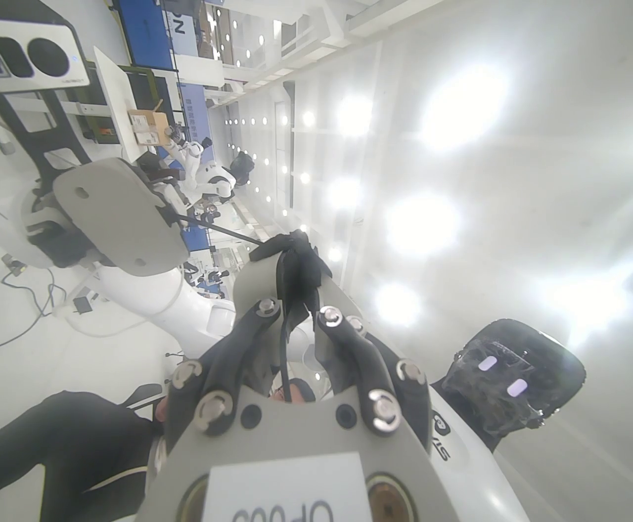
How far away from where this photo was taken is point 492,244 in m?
3.59

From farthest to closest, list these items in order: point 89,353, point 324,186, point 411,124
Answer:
point 324,186
point 411,124
point 89,353

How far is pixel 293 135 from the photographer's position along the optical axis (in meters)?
6.25

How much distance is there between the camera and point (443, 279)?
4.23 meters

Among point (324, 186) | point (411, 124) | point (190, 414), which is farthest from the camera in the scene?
point (324, 186)

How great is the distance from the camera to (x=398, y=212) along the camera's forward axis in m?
4.57

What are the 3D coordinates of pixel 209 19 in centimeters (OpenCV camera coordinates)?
(-215.3, -545.7, 501.9)

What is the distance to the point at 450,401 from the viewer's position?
43.4 cm

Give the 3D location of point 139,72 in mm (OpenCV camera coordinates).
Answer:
(-1573, -1778, 2098)

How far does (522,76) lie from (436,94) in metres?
1.08

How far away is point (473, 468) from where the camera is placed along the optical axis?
0.28m

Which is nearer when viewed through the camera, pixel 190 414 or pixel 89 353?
pixel 190 414

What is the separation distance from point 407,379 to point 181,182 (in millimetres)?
2356

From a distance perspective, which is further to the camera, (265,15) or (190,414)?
(265,15)

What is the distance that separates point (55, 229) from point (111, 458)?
0.96m

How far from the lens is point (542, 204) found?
10.249ft

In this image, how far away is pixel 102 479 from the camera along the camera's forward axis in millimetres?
646

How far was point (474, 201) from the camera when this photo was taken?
143.52 inches

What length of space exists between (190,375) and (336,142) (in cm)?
592.1

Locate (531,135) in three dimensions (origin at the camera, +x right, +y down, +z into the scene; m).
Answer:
(3.166, -1.720, 3.069)

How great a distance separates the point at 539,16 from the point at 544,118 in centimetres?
124.8

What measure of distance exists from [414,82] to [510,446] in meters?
6.16

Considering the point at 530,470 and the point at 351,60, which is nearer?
the point at 530,470
